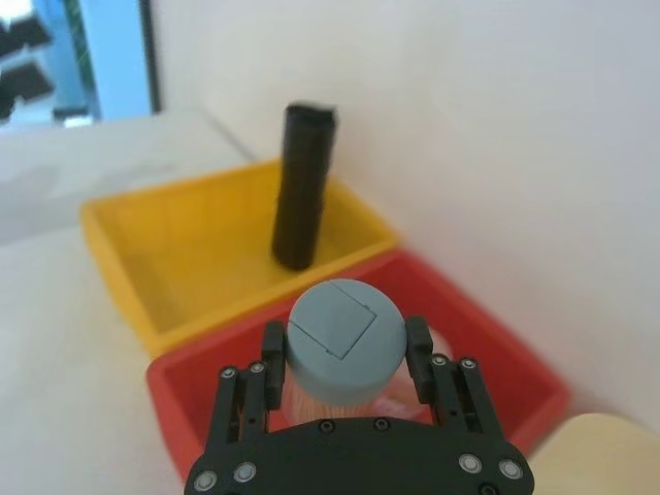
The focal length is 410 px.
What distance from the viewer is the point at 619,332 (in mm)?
266

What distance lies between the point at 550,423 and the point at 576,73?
0.22 meters

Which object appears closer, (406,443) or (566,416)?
(406,443)

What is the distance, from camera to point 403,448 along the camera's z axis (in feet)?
0.35

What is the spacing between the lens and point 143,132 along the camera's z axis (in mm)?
601

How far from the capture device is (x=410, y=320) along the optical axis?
16.5 centimetres

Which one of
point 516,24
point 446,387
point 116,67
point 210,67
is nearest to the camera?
point 446,387

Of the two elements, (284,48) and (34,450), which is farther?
(284,48)

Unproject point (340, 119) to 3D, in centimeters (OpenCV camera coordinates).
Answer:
(0.9, -13.3, 41.8)

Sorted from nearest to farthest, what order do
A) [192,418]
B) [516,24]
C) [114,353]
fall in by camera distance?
[516,24] → [192,418] → [114,353]

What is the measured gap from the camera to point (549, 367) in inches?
12.33

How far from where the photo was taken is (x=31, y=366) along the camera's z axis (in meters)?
0.31

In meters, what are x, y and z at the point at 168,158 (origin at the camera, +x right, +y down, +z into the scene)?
(-0.228, -0.125, 0.563)

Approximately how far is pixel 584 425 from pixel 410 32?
313 mm

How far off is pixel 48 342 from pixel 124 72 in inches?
47.85

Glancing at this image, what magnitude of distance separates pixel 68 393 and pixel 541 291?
0.36 meters

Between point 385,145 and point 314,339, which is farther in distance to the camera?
point 385,145

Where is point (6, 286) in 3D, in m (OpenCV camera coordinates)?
(-0.293, 0.035, 0.362)

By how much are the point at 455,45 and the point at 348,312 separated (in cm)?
23.1

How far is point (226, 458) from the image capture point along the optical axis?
0.11 m

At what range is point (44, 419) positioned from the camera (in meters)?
0.28

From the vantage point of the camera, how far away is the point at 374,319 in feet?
0.55

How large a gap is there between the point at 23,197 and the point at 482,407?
0.53m
